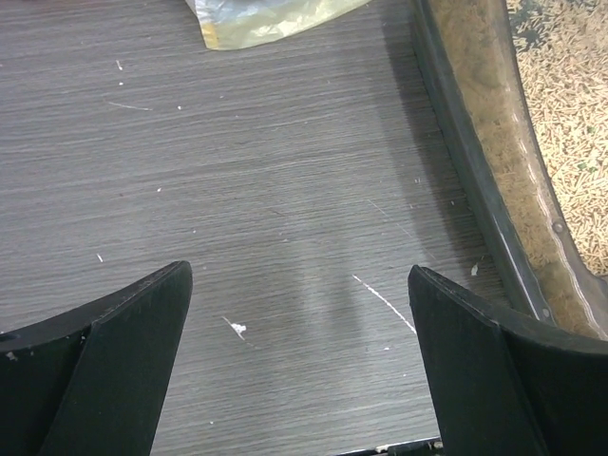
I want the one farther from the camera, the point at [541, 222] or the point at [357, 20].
point at [357, 20]
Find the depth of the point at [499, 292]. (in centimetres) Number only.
28.7
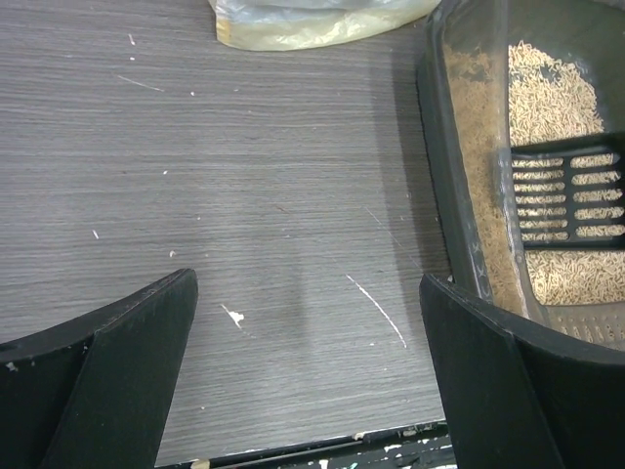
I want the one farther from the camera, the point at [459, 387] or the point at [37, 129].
point at [37, 129]
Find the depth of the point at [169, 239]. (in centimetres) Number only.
29.3
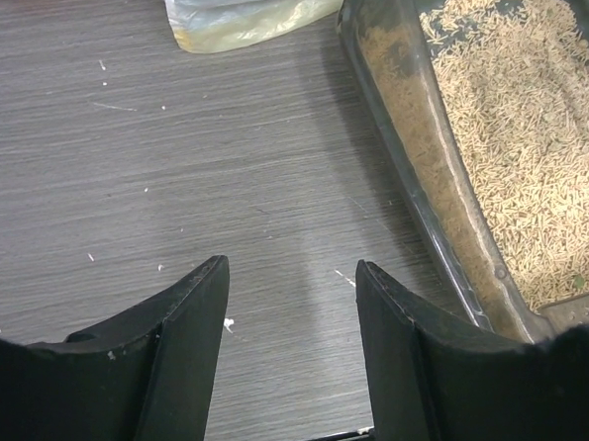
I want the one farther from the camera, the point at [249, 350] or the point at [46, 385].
point at [249, 350]
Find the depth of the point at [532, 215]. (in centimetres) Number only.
30.8
